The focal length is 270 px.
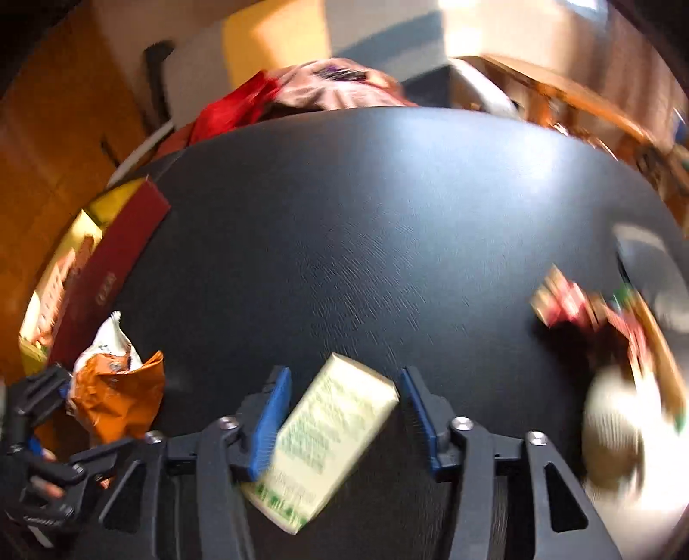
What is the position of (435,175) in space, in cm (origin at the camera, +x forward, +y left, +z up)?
(20.7, -8.1, 11.3)

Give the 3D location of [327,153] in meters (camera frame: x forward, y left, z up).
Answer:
(0.254, 0.018, 0.160)

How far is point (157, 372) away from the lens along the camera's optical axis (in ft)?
0.413

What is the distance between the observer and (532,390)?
11.1 cm

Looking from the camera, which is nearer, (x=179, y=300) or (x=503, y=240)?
(x=503, y=240)

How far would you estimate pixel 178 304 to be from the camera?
185 millimetres

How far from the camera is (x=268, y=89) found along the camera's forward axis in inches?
17.27

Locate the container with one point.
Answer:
[112,267]

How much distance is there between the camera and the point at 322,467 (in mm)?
86

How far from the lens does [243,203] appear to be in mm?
233

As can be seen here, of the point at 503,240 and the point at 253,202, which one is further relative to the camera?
the point at 253,202

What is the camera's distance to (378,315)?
151 mm

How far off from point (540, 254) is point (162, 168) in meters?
0.589

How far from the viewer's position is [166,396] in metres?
0.147

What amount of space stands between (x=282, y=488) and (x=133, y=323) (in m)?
0.206

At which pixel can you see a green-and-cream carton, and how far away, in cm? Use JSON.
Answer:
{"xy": [327, 435], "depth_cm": 9.1}

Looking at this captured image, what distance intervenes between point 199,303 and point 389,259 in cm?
14.2

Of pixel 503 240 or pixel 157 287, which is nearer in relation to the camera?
pixel 503 240

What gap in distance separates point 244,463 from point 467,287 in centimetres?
14.6
